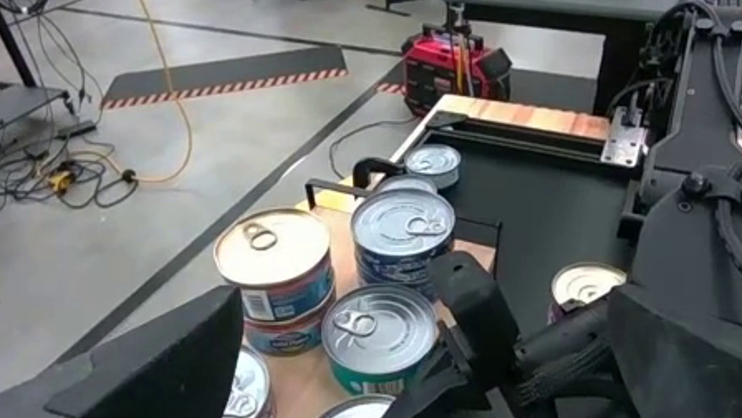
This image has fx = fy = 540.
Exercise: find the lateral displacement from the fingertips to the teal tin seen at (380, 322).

10mm left

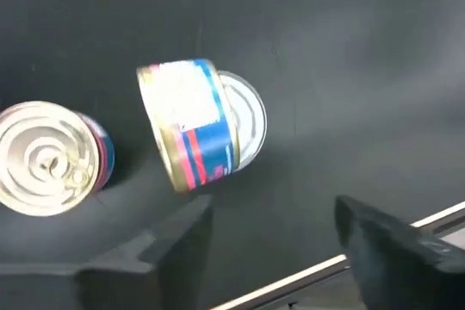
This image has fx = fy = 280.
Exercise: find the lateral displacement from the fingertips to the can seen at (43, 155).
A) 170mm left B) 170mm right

A

